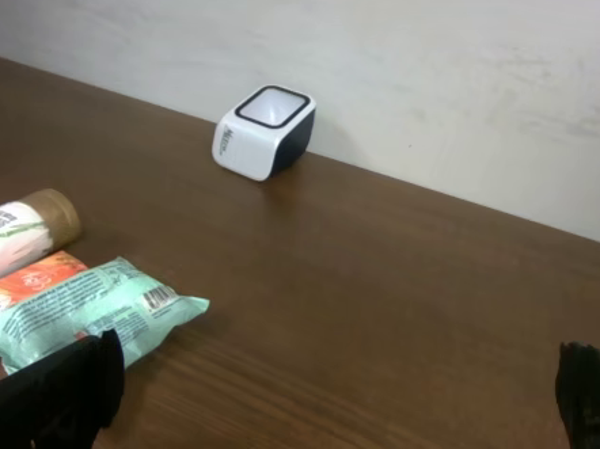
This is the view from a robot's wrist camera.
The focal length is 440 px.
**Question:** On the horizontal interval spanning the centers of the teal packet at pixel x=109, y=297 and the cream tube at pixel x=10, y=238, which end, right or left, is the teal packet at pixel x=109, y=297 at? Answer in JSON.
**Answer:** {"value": "right"}

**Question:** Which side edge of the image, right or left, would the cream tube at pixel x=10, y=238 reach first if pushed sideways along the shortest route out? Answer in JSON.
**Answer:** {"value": "left"}

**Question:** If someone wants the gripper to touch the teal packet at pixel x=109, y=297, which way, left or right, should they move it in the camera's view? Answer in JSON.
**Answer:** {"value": "left"}

